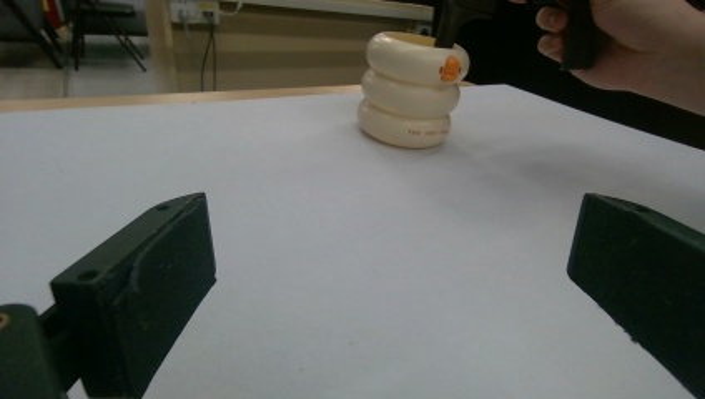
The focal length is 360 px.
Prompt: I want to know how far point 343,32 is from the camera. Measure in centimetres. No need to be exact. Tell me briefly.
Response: In this image, the depth of point 343,32 is roughly 166 centimetres.

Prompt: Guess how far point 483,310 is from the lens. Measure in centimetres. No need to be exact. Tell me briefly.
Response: Point 483,310 is at a depth of 20 centimetres.

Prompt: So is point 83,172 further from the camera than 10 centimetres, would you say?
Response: yep

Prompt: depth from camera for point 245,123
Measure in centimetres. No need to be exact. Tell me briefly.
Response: From the lens, point 245,123 is about 38 centimetres away.

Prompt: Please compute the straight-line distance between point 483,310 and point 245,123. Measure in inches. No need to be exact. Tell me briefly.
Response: Measured in 3D, the distance from point 483,310 to point 245,123 is 12 inches.

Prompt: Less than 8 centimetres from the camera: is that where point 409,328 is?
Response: nope

